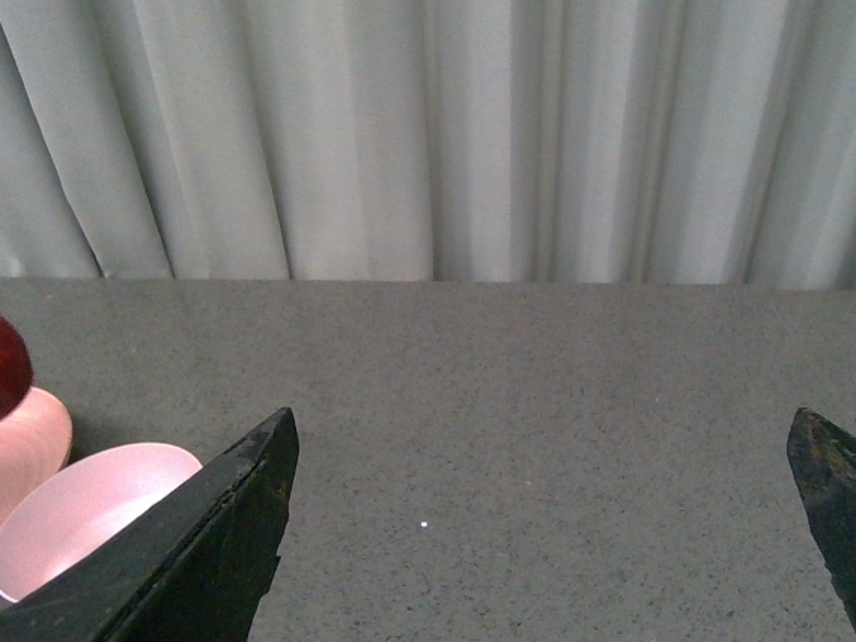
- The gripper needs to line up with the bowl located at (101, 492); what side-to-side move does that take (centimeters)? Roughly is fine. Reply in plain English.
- The lateral move that lines the hand up with the bowl located at (101, 492) is 28 cm left.
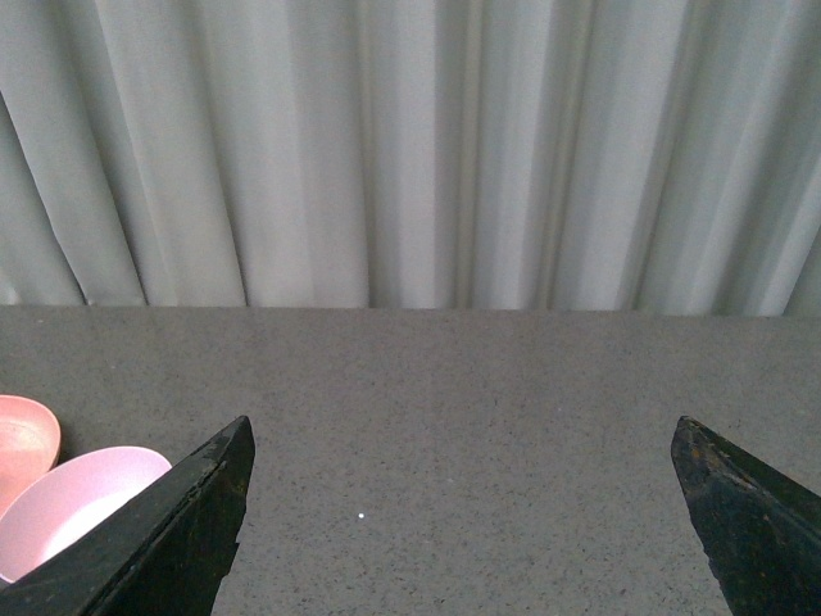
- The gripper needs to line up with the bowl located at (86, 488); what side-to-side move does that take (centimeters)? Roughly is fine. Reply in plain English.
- The lateral move that lines the hand up with the bowl located at (86, 488) is 28 cm left.
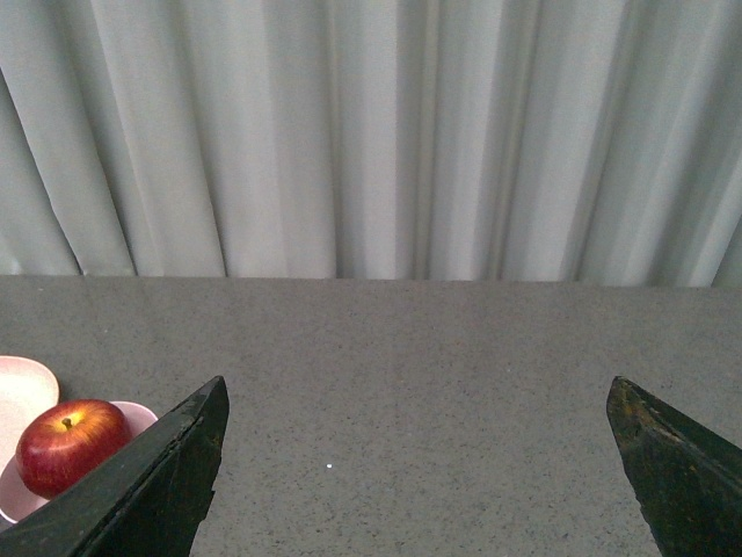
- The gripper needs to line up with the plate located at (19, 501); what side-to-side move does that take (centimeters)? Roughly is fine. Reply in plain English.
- The lateral move that lines the hand up with the plate located at (19, 501) is 29 cm left.
